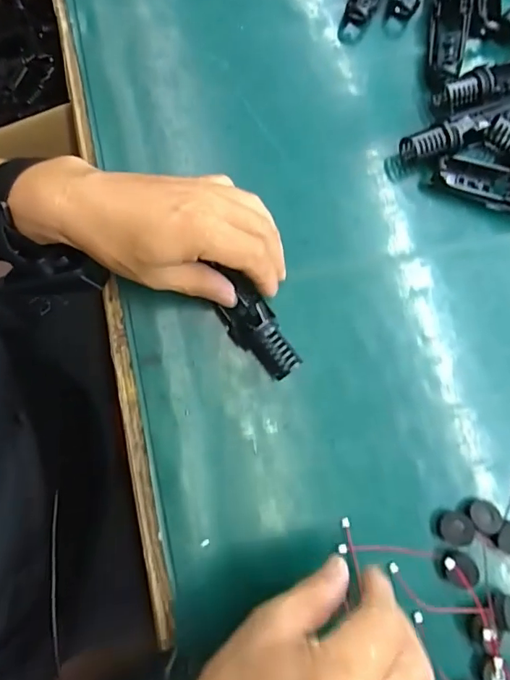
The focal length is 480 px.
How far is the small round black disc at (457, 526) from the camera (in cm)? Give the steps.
Opposite edges: (435, 531), (476, 531)
Real size ≈ 2.8 cm
Size in pixels = 476 - 435 = 41 px
Depth = focal length · real size / size in pixels = 480 · 2.8 / 41 = 32.8 cm
